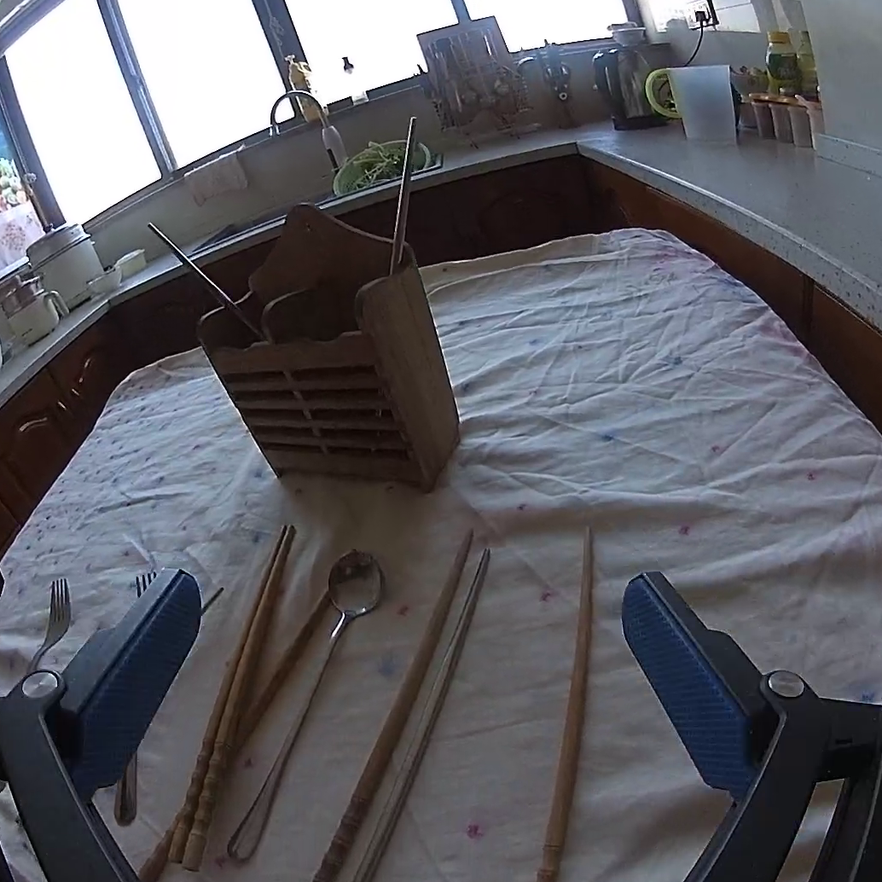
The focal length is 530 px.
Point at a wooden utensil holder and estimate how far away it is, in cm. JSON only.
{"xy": [346, 390], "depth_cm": 32.1}
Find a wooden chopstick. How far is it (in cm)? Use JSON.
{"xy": [583, 606], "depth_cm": 23.4}
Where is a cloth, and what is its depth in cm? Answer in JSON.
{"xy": [631, 394], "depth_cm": 35.2}
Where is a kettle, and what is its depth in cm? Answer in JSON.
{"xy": [621, 71], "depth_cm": 103.0}
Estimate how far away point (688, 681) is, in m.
0.076
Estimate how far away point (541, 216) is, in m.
1.232
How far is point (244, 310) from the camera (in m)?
0.374
